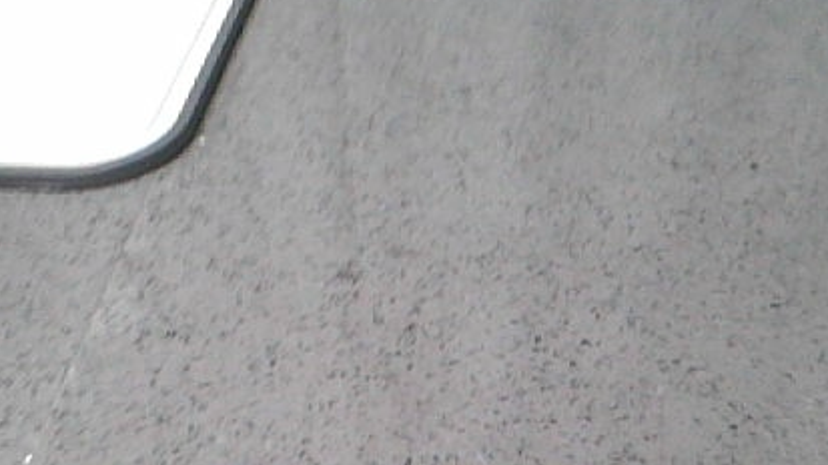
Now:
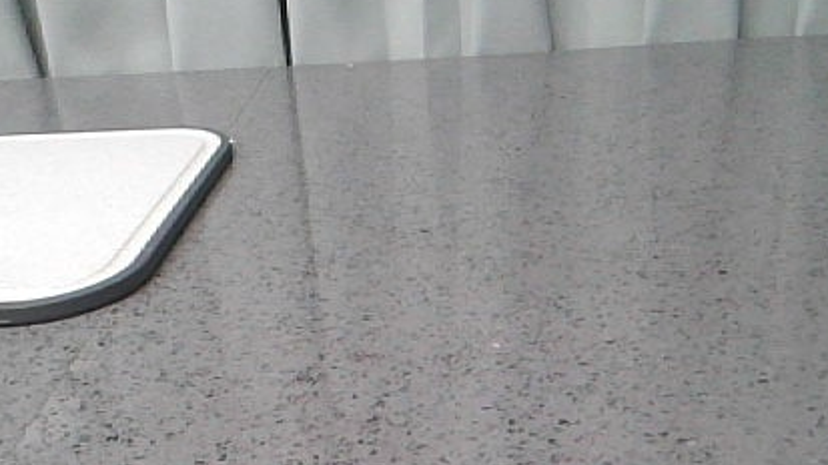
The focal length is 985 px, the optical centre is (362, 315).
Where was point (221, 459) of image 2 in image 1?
[271, 366]
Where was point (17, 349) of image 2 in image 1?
[71, 220]
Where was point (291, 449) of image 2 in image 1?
[335, 358]
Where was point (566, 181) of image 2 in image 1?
[610, 29]
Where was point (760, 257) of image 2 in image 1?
[795, 147]
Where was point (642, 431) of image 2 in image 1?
[656, 358]
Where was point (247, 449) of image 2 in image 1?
[294, 355]
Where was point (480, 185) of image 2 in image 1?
[521, 29]
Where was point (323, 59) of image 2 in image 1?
out of view
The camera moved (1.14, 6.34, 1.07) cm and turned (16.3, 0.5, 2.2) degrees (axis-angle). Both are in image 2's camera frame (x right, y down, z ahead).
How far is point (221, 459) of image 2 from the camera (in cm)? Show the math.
Same point in image 1: (271, 366)
Lens distortion: small
Without the rotation = (271, 366) rotated by (-16.3, -0.5, -2.2) degrees = (264, 663)
Parallax in y = 663 - 459 = 204 px
Pixels from centre = 663 - 315 = 348 px
Depth = (focal length * move down - pixels from centre * move ahead) / parallax = (985 * 6.34 - 348 * 1.07) / 204 = (6244.9 - 372.36) / 204 = 5872.54 / 204 = 28.8 cm
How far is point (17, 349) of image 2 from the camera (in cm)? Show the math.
Same point in image 1: (71, 220)
Lens distortion: small
Without the rotation = (71, 220) rotated by (-16.3, -0.5, -2.2) degrees = (59, 515)
Parallax in y = 515 - 349 = 166 px
Pixels from centre = 515 - 315 = 200 px
Depth = (focal length * move down - pixels from centre * move ahead) / parallax = (985 * 6.34 - 200 * 1.07) / 166 = (6244.9 - 214) / 166 = 6030.9 / 166 = 36.3 cm
